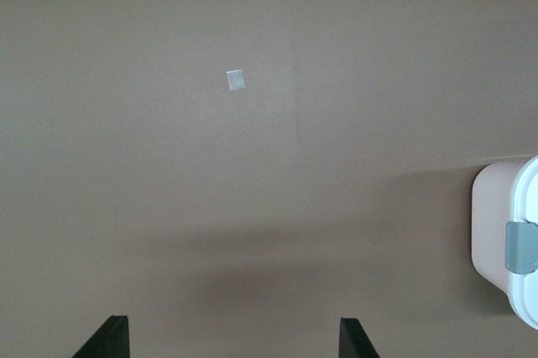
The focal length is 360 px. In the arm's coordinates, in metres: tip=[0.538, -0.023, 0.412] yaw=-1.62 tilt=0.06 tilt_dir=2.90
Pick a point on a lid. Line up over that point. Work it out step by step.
Lid: pixel (528, 228)
Going straight down, the gripper lands at: (254, 192)
Error right in the image: about 0.332 m
Error up in the image: about -0.028 m
Image right, in the arm's axes = (cos(yaw), sin(yaw)) = (cos(-1.62), sin(-1.62)) = (-0.049, -0.999)
Image up, in the arm's axes = (-sin(yaw), cos(yaw)) = (0.999, -0.049)
Move = error right * image right + error up * image up = 0.332 * (-0.049, -0.999) + (-0.028) * (0.999, -0.049) = (-0.044, -0.330) m
New position = tip + move = (0.538, -0.023) + (-0.044, -0.330) = (0.494, -0.353) m
Distance to move = sqrt((-0.044)^2 + (-0.330)^2) = 0.333 m
Lined up before moving (within 0.02 m)? 0.333 >= 0.02, so no
